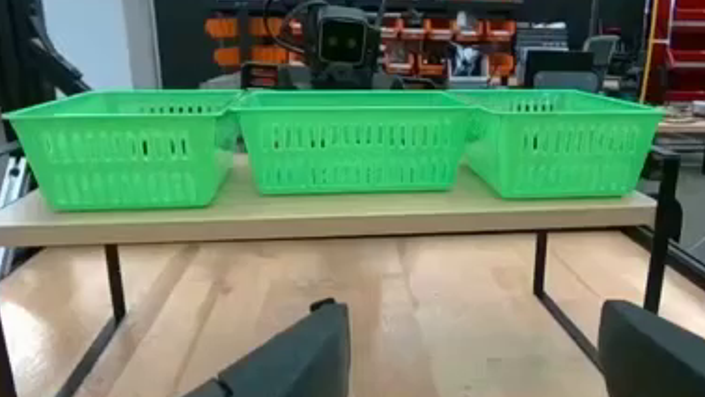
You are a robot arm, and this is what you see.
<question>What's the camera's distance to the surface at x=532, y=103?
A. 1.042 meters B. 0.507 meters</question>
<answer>B.</answer>
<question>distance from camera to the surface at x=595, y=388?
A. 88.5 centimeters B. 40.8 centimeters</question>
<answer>B.</answer>
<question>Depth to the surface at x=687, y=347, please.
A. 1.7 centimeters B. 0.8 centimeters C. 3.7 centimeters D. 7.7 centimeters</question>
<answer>D.</answer>
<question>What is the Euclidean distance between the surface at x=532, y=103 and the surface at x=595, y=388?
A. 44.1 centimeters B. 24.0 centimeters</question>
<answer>B.</answer>
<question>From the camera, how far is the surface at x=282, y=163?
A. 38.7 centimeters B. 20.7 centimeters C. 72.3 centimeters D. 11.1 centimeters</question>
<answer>A.</answer>
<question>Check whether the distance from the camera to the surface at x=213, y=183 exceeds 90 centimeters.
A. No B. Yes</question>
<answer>A.</answer>
